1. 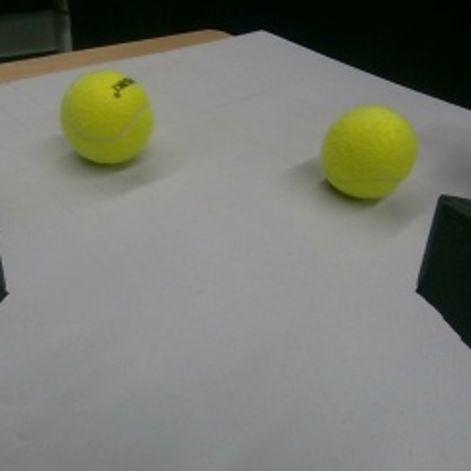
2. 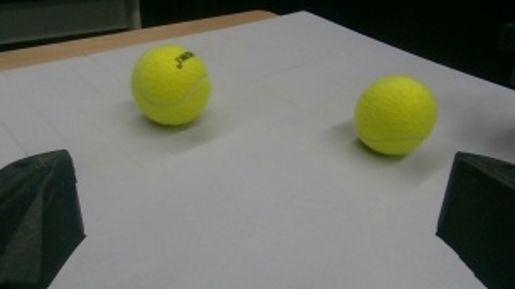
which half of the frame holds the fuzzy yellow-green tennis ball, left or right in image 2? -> Left.
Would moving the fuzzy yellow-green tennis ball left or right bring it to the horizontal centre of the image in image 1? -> Right.
